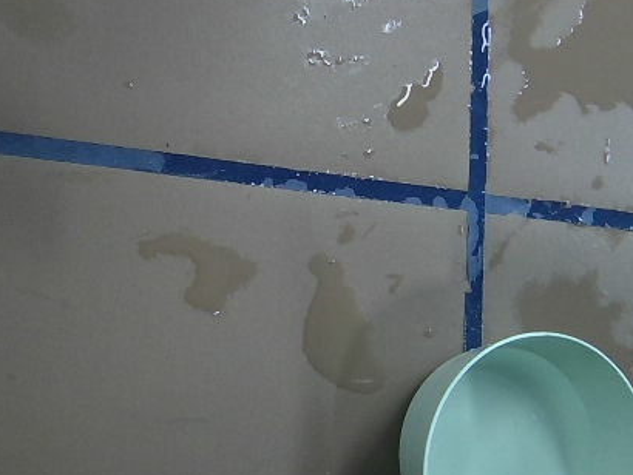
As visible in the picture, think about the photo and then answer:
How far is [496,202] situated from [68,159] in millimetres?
214

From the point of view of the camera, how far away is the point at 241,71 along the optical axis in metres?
0.333

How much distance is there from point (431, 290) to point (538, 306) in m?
0.062

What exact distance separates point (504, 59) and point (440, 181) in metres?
0.078

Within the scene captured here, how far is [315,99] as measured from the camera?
1.136ft

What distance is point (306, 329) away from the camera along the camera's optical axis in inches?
13.22

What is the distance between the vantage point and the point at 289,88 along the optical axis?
13.45 inches

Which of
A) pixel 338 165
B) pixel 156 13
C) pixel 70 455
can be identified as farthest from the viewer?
pixel 338 165

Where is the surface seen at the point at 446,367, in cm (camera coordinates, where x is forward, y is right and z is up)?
(33.7, 6.0, -6.0)

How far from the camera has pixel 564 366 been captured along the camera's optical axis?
354mm

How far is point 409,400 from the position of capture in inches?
13.87

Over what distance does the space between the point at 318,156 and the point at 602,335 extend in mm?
183

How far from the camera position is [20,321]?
290 mm

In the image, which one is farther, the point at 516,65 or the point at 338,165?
the point at 516,65

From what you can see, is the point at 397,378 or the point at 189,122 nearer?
the point at 189,122

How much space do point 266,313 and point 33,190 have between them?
0.116 meters

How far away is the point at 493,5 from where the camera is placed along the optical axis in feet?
1.271

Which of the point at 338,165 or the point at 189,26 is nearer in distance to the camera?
the point at 189,26

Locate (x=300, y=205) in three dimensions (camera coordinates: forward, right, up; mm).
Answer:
(339, -8, 15)

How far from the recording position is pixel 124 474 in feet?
0.988

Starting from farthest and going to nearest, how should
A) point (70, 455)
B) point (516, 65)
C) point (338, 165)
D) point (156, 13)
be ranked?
point (516, 65) > point (338, 165) > point (156, 13) > point (70, 455)

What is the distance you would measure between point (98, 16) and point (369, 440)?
0.231 m

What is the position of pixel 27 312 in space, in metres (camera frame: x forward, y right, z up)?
(0.291, -0.120, -0.031)
